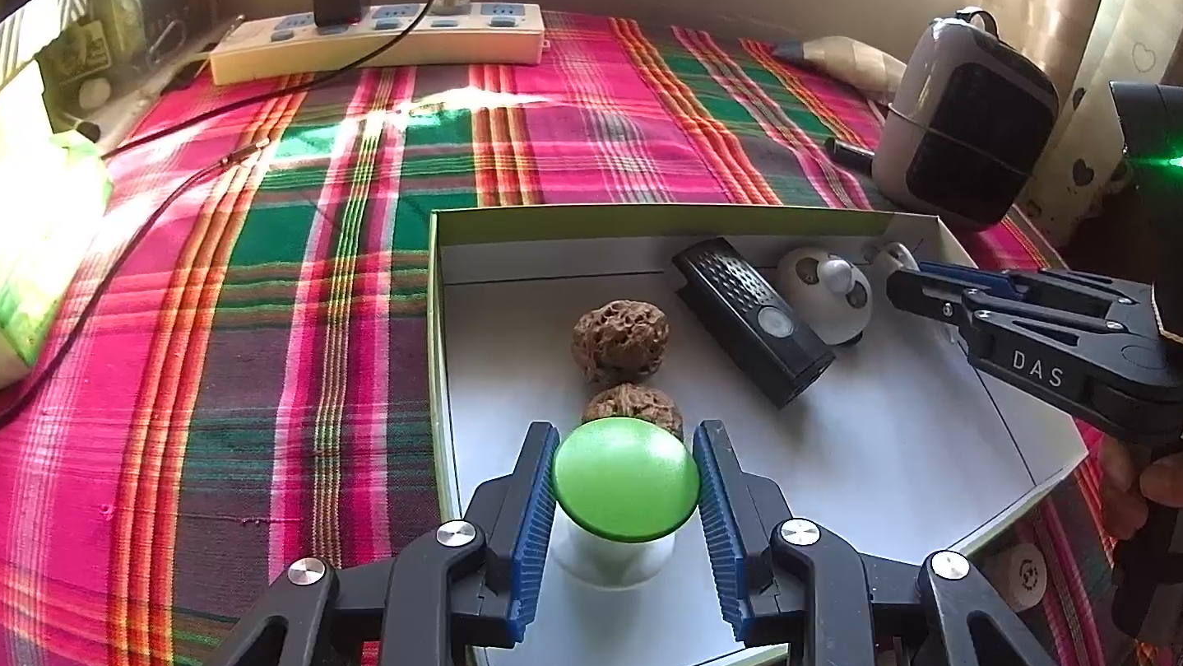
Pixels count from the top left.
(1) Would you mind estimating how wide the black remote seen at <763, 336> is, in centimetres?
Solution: 2.8 cm.
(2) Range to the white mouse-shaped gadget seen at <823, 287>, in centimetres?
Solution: 19.3 cm.
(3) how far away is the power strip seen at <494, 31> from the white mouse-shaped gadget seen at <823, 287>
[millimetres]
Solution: 267 mm.
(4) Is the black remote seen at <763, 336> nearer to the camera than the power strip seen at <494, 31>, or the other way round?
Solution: The black remote.
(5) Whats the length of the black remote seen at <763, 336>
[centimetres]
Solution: 6.4 cm.
